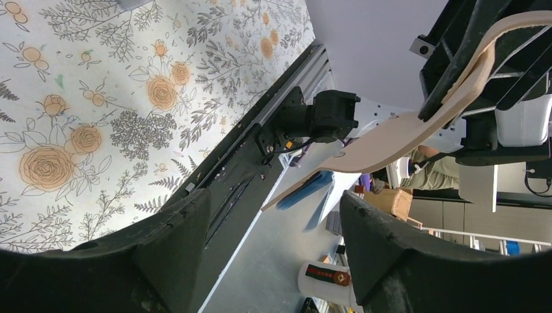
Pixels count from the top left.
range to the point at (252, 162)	49.5 centimetres
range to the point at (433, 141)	48.2 centimetres
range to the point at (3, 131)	22.6 centimetres
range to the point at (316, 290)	60.4 centimetres
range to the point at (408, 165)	144.1 centimetres
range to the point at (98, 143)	28.5 centimetres
